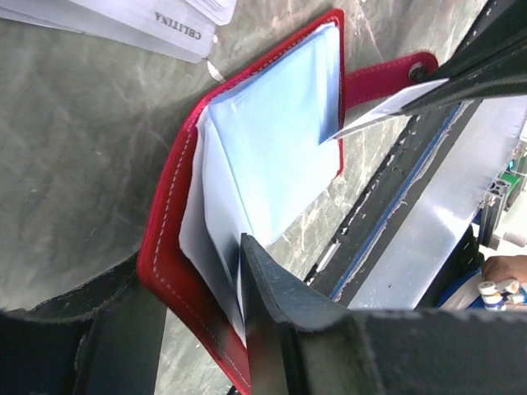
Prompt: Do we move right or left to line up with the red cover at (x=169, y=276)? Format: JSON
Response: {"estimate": "left"}

